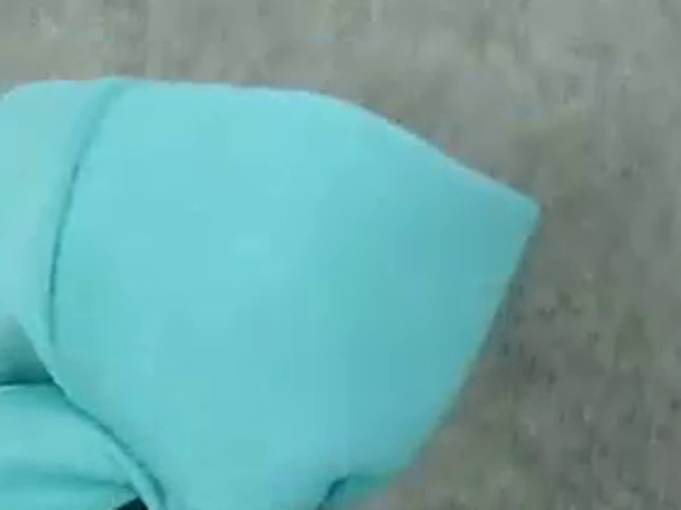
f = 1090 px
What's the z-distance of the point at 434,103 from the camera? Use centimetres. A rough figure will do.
Approximately 34 cm.
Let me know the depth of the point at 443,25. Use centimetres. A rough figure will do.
Approximately 35 cm.
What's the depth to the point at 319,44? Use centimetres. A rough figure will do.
Approximately 33 cm.
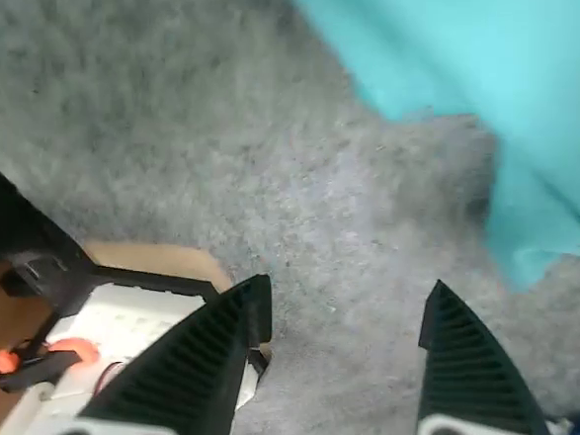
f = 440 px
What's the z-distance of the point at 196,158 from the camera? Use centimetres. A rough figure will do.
Approximately 18 cm.
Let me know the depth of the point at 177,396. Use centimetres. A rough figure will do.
Approximately 9 cm.
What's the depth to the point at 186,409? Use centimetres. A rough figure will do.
Approximately 8 cm.
